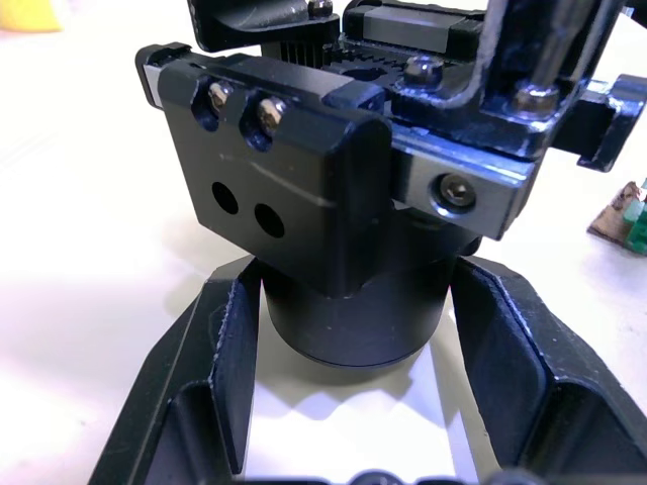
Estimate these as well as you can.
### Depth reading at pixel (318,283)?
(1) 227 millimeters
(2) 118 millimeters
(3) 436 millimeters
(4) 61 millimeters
(4)

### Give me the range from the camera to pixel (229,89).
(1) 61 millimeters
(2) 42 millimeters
(1)

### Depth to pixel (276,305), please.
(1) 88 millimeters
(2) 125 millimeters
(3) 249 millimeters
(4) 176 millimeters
(1)

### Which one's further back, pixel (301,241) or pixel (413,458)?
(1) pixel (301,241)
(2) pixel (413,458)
(2)

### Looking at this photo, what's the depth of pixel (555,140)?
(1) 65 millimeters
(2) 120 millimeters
(1)

